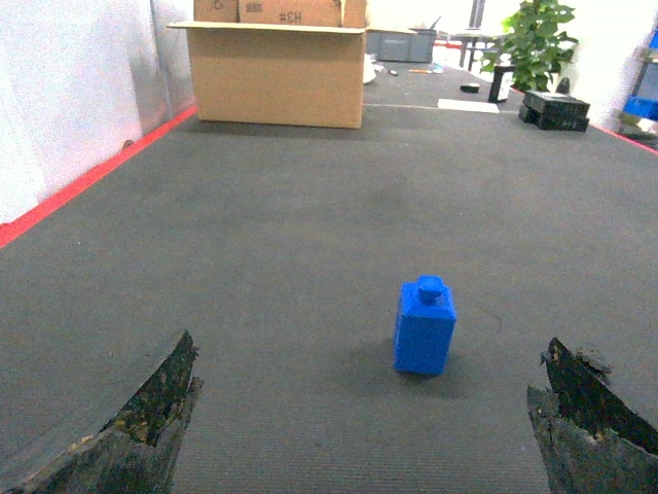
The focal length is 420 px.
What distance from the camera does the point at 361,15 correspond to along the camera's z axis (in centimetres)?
100.2

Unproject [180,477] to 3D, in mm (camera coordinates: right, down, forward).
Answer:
(-113, 157, 297)

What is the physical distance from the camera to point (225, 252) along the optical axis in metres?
0.562

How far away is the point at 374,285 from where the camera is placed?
0.505 metres

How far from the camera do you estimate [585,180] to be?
0.875 meters

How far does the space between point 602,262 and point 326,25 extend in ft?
2.837

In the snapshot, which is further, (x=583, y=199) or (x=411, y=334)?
(x=583, y=199)

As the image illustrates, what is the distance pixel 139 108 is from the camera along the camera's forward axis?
101.8 cm

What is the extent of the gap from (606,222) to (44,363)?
80.0cm

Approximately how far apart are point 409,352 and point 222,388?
0.553 ft

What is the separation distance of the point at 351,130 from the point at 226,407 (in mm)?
940

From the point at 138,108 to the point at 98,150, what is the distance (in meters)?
0.220

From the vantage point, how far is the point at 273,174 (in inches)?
32.51

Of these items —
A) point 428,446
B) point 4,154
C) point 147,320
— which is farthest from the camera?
point 4,154

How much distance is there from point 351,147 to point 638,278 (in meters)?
0.654

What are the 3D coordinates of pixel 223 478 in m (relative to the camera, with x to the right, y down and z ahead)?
(-0.083, 0.159, 0.298)

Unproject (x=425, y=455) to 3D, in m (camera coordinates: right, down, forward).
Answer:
(0.066, 0.152, 0.318)

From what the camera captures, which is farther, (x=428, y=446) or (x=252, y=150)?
(x=252, y=150)

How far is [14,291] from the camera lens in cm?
47.4

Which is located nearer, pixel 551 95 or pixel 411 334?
pixel 411 334

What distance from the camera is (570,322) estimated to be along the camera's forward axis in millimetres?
457

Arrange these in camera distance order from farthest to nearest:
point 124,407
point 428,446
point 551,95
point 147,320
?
point 551,95
point 147,320
point 428,446
point 124,407

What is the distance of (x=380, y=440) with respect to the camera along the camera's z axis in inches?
12.89
